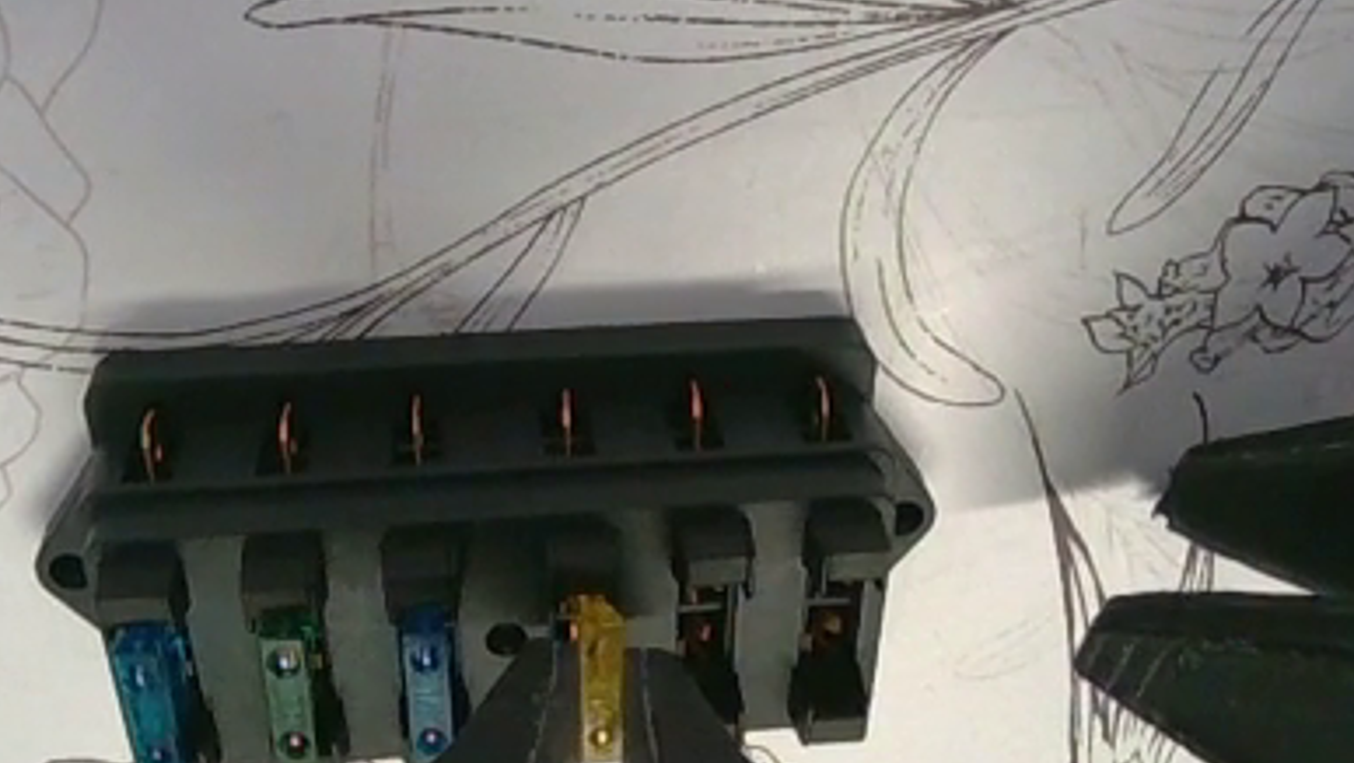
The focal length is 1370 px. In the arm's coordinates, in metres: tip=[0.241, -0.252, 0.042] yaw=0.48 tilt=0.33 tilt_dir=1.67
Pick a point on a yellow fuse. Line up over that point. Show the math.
Yellow fuse: at (596, 663)
Spot straight below the gripper: (550, 625)
Offset right in the picture ≈ 0.005 m
Offset up in the picture ≈ -0.001 m
Picture right, in the arm's axes = (cos(yaw), sin(yaw)) = (cos(0.48), sin(0.48)) = (0.887, 0.462)
Picture up, in the arm's axes = (-sin(yaw), cos(yaw)) = (-0.462, 0.887)
Move = offset right · picture right + offset up · picture up = 0.005 · (0.887, 0.462) + (-0.001) · (-0.462, 0.887) = (0.005, 0.001) m
New position = tip + move = (0.241, -0.252) + (0.005, 0.001) = (0.246, -0.251) m
Distance to move = √(0.005² + 0.001²) = 0.005 m
Already lined up (within 0.02 m)? 0.005 < 0.02, so yes
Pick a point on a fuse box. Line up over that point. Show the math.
Fuse box: at (488, 540)
Spot straight below the gripper: (550, 625)
Offset right in the picture ≈ -0.006 m
Offset up in the picture ≈ 0.010 m
Picture right, in the arm's axes = (cos(yaw), sin(yaw)) = (cos(0.48), sin(0.48)) = (0.887, 0.462)
Picture up, in the arm's axes = (-sin(yaw), cos(yaw)) = (-0.462, 0.887)
Move = offset right · picture right + offset up · picture up = -0.006 · (0.887, 0.462) + 0.010 · (-0.462, 0.887) = (-0.010, 0.006) m
New position = tip + move = (0.241, -0.252) + (-0.010, 0.006) = (0.231, -0.246) m
Distance to move = √((-0.010)² + 0.006²) = 0.012 m
Already lined up (within 0.02 m)? 0.012 < 0.02, so yes
